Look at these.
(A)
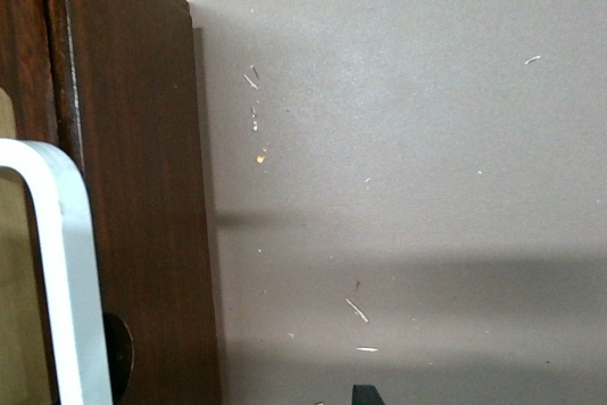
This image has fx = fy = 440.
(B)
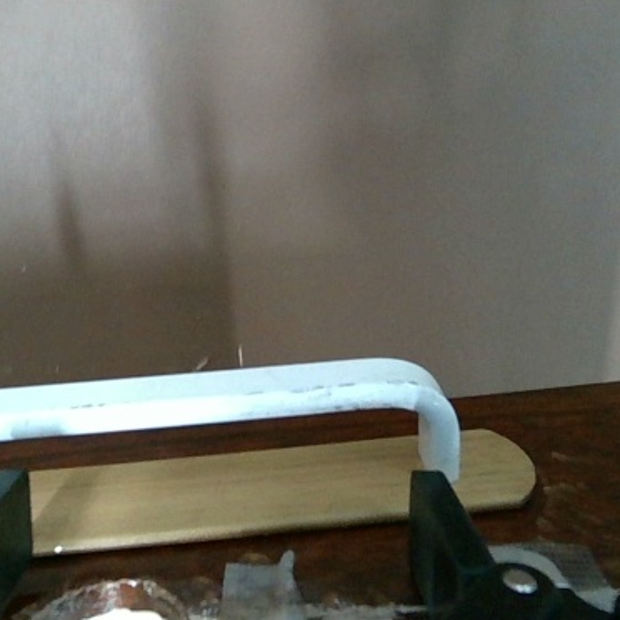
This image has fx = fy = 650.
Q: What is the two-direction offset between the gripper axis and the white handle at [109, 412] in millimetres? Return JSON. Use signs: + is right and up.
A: {"right_mm": -27, "up_mm": 22}
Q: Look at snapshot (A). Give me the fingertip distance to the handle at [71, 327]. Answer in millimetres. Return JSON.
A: {"estimate_mm": 71}
